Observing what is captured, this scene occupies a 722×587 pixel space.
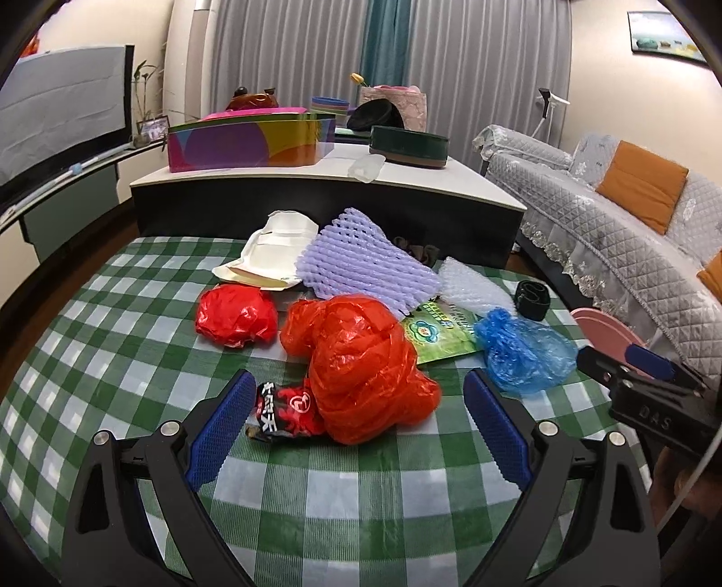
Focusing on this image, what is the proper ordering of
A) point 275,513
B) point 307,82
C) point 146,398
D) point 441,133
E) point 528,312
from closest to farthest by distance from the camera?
point 275,513
point 146,398
point 528,312
point 307,82
point 441,133

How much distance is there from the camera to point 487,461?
0.155 m

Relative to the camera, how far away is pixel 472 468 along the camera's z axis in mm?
151

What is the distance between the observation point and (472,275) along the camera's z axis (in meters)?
0.276

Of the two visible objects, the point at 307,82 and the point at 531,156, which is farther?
the point at 307,82

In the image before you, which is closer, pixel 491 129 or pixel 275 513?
pixel 275 513

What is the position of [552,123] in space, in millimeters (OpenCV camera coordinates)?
(1581, -1414, 1559)

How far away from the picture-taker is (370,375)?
0.433ft

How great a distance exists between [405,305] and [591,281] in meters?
0.803

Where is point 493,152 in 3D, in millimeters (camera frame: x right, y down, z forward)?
(796, -854, 1377)

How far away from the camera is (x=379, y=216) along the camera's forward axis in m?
0.332

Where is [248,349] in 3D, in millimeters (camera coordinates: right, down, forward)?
(-95, 46, 218)

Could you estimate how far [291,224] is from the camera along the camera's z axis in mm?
322

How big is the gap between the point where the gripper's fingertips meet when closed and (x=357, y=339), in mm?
14

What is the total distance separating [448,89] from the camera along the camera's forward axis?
1.596 metres

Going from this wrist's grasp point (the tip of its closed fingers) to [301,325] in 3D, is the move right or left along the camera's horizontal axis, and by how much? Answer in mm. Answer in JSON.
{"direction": "left", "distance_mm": 39}

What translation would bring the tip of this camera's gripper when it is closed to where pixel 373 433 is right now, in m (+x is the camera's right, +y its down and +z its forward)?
(0.007, 0.046, 0.017)

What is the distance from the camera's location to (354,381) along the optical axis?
13.0 cm

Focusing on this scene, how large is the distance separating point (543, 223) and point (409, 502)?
1.141m

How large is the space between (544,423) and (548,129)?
244.9 centimetres

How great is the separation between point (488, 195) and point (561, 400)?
0.885 feet

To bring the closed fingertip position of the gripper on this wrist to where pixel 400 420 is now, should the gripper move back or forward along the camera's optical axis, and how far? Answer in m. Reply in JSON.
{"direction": "forward", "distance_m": 0.028}

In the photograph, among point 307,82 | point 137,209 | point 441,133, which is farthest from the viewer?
point 441,133

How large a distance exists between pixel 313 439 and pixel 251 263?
0.209 meters

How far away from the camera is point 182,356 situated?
19.8 cm

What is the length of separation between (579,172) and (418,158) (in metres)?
1.701

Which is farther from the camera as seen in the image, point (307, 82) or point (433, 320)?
point (307, 82)
